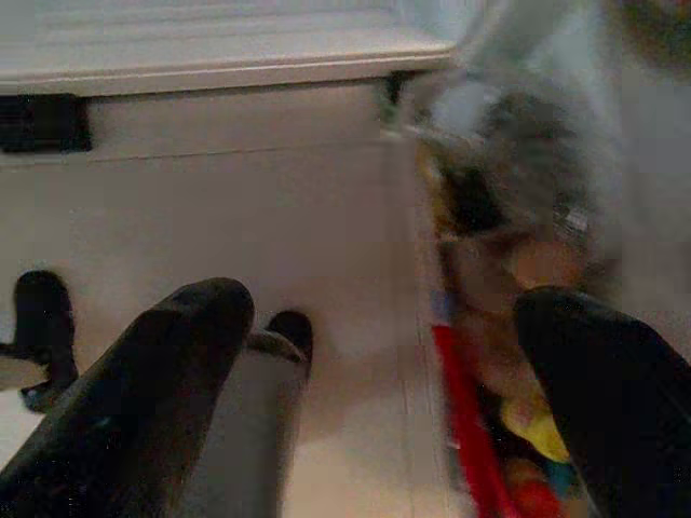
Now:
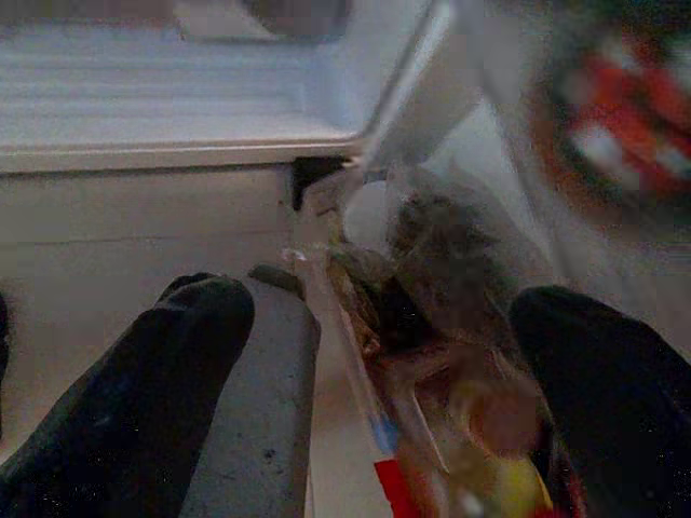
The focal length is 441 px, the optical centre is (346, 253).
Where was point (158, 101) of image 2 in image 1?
[271, 20]
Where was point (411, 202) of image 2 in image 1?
[505, 99]
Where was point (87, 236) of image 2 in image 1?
[213, 146]
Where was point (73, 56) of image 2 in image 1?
out of view
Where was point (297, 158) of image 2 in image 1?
[390, 70]
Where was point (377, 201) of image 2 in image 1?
[471, 102]
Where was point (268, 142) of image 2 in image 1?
[364, 56]
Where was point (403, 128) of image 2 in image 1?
[500, 31]
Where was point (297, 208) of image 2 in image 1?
[390, 119]
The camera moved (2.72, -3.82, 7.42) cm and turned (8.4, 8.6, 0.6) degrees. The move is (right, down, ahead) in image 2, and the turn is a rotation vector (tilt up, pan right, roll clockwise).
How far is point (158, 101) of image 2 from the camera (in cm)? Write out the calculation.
In image 1: (271, 20)
Lens distortion: small
Corrected for the turn = (271, 20) rotated by (-8.4, -8.6, -0.6) degrees = (206, 92)
Parallax in x = 206 − 158 = 48 px
Pixels from centre = 206 − 346 = -140 px
Depth = (focal length × move right − pixels from centre × move ahead) / parallax = (441 × 2.72 − (-140) × 7.42) / 48 = (1199.52 − (-1038.8)) / 48 = 2238.32 / 48 = 46.6 cm
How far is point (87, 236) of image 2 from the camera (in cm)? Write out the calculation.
In image 1: (213, 146)
Lens distortion: small
Corrected for the turn = (213, 146) rotated by (-8.4, -8.6, -0.6) degrees = (140, 210)
Parallax in x = 140 − 87 = 53 px
Pixels from centre = 140 − 346 = -206 px
Depth = (focal length × move right − pixels from centre × move ahead) / parallax = (441 × 2.72 − (-206) × 7.42) / 53 = (1199.52 − (-1528.52)) / 53 = 2728.04 / 53 = 51.5 cm
